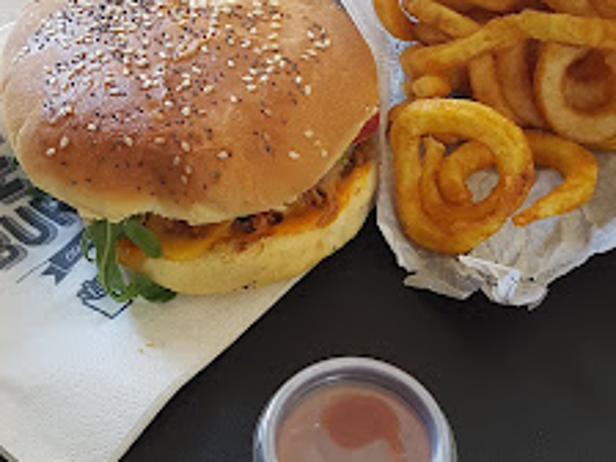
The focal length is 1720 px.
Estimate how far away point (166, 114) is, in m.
0.568
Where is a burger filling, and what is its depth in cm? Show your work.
Position in the image: (259, 221)
Edge pixels: (119, 262), (372, 158)
Span in pixels = sqrt((372 - 119)^2 + (262 - 158)^2) = 274 px
True span: about 9.4 cm
Depth = focal length * true span / span in pixels = 1720 * 9.4 / 274 = 59.0 cm
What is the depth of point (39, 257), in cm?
58.7
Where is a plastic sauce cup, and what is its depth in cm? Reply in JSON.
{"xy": [356, 455], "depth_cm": 51.1}
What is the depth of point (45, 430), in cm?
53.3
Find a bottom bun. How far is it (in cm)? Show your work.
Position in the image: (270, 248)
Edge pixels: (166, 287), (372, 202)
Span in pixels = sqrt((372 - 166)^2 + (287 - 202)^2) = 223 px
True span: about 7.5 cm
Depth = focal length * true span / span in pixels = 1720 * 7.5 / 223 = 57.8 cm
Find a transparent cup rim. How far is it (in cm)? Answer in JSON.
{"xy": [397, 389], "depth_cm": 52.5}
